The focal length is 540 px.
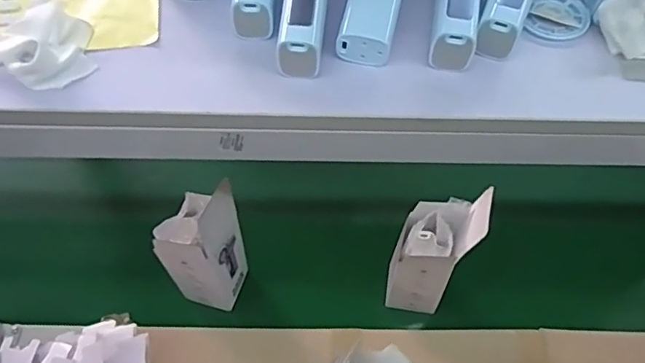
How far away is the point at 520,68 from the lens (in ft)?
1.37

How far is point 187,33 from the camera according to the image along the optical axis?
0.43 m

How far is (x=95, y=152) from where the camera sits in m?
0.42

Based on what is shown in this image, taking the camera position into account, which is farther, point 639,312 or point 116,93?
point 639,312

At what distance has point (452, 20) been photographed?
0.39 m

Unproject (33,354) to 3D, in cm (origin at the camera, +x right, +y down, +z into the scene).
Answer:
(-36.3, 21.7, 68.3)

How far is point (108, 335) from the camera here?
0.66 meters

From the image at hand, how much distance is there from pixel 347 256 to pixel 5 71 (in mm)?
856

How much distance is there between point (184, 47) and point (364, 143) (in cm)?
16.0

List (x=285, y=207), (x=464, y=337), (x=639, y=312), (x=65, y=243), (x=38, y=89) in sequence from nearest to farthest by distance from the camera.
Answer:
(x=38, y=89) < (x=464, y=337) < (x=639, y=312) < (x=65, y=243) < (x=285, y=207)

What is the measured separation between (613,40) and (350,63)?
0.20 meters

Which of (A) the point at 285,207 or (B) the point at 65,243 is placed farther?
(A) the point at 285,207

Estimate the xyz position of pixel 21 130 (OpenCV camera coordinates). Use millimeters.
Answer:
(-227, -39, 412)

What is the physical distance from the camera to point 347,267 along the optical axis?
1172 mm

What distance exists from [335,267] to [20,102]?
85.0 centimetres

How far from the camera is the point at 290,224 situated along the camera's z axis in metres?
1.15

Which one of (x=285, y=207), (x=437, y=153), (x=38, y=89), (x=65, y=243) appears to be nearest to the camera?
(x=38, y=89)

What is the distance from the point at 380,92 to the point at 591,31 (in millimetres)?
179

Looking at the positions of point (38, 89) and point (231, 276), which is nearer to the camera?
point (38, 89)

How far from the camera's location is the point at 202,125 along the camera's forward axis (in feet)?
1.31

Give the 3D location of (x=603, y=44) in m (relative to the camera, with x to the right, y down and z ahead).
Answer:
(0.218, -0.106, 0.422)

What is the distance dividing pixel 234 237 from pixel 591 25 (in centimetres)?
47.7

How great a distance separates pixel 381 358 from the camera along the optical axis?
0.36 m
